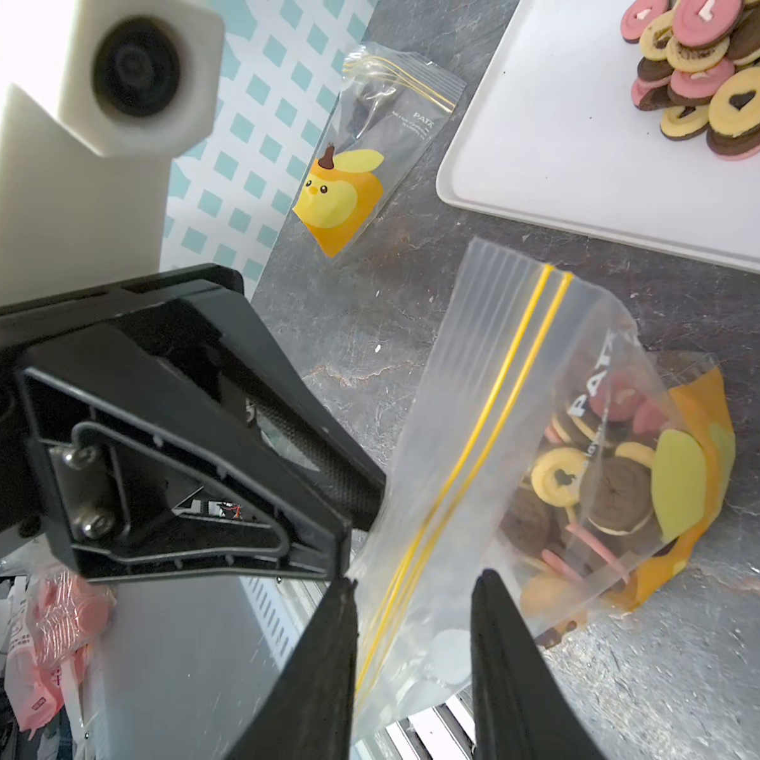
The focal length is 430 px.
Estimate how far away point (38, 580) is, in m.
0.698
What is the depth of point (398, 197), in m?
0.466
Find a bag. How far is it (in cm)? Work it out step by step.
Pixel: (399, 96)
Edges: (312, 233), (417, 54)
Size in the image = sqrt((417 - 312)**2 + (233 - 54)**2) = 208 px
Physical size ~ 21.8 cm
Depth = focal length * physical size / size in the image = 430 * 21.8 / 208 = 45.1 cm
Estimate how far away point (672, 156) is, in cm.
26.4
